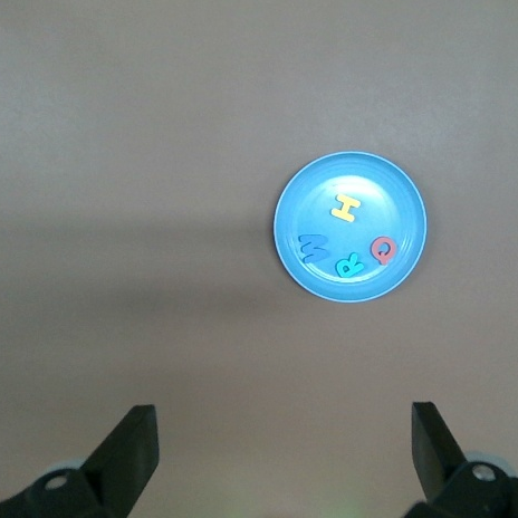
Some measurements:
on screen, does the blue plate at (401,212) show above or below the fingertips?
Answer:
above
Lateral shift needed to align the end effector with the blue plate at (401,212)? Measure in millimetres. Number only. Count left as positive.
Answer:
-130
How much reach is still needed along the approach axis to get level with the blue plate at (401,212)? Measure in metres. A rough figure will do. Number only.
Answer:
0.42
